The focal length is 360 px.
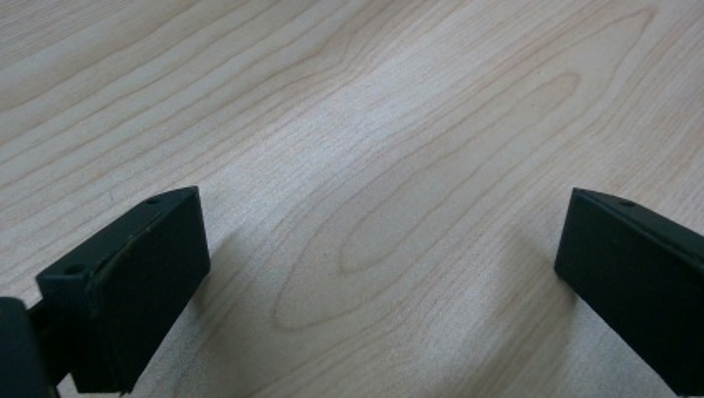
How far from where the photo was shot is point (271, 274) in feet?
0.364

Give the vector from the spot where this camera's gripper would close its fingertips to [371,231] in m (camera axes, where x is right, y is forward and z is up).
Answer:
(-0.004, 0.006, -0.008)

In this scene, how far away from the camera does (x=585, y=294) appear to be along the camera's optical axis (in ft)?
0.277

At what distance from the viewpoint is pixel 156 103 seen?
139 millimetres

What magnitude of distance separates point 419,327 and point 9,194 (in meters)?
0.142

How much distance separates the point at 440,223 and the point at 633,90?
4.03 inches

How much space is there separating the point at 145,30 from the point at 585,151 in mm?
186

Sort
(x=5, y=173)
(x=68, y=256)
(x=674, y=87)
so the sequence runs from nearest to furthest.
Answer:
1. (x=68, y=256)
2. (x=5, y=173)
3. (x=674, y=87)

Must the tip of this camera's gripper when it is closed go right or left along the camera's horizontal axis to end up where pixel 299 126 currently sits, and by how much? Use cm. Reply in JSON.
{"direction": "left", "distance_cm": 2.9}

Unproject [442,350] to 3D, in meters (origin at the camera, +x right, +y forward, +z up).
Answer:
(0.026, 0.102, -0.043)

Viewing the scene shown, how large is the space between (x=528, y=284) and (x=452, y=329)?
28 millimetres

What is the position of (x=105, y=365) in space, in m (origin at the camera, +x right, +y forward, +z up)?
(-0.042, 0.061, -0.028)

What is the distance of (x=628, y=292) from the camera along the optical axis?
0.072m

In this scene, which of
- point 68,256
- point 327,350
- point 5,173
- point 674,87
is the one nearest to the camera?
point 68,256

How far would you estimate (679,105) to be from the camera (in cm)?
14.1

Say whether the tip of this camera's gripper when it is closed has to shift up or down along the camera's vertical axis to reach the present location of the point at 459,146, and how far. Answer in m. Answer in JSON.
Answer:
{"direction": "up", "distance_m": 0.021}

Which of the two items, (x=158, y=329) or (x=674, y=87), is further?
(x=674, y=87)

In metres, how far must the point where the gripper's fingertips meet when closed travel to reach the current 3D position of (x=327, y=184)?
0.023

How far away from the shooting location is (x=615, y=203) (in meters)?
0.078

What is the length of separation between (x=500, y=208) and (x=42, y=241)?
0.491ft

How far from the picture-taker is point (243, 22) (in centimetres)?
15.9

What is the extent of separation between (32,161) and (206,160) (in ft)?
0.202

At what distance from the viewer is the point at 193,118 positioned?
0.136 meters

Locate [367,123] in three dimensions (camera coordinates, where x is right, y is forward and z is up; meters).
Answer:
(0.006, 0.136, 0.029)

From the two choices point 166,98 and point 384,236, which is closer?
point 384,236

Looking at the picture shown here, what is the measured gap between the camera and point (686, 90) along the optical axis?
144mm

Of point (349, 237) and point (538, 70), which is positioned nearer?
point (349, 237)
